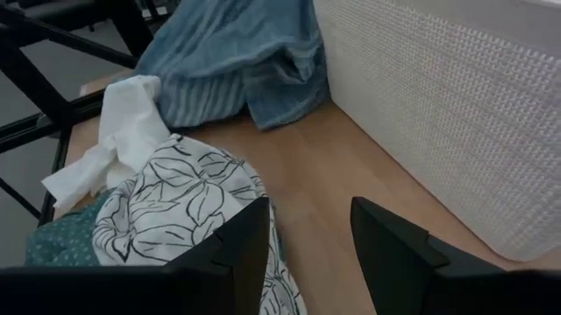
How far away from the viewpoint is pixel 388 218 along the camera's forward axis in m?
0.08

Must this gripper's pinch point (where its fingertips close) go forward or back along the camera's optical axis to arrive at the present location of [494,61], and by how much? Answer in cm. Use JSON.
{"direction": "forward", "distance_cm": 6.6}

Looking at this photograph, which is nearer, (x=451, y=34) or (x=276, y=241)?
(x=451, y=34)

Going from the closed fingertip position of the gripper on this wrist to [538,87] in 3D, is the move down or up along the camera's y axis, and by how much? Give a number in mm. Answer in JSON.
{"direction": "up", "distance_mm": 59}

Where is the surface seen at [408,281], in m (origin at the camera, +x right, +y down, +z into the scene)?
(0.029, 0.029, 0.066)

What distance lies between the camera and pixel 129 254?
18.8 centimetres

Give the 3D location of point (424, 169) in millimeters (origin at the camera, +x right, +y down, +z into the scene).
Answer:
(153, 11, 307)

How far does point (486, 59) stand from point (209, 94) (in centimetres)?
38.5

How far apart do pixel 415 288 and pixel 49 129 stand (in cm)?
71.8

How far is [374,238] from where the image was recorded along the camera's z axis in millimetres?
83

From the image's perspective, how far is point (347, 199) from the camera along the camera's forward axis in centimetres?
33.9

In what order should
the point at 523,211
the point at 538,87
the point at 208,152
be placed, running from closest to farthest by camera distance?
the point at 538,87 → the point at 523,211 → the point at 208,152

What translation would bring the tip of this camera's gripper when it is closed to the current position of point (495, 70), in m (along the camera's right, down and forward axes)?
(0.123, -0.074, 0.069)

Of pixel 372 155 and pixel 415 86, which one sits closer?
pixel 415 86

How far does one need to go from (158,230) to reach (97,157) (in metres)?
0.27

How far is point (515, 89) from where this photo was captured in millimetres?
171

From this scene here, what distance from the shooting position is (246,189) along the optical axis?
0.28m

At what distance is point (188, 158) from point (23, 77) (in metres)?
0.48

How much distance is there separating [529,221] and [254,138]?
337 millimetres

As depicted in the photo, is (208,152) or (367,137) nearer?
(208,152)

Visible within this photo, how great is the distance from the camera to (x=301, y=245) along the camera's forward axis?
0.31 m

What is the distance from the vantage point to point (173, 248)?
0.631 feet

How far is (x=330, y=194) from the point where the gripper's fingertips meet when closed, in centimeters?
24.5

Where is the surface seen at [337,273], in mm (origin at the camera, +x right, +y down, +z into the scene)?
(53, 114, 282)

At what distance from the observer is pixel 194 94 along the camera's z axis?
0.46 metres

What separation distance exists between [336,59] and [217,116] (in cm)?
20.5

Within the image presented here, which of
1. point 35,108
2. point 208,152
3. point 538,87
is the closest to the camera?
point 538,87
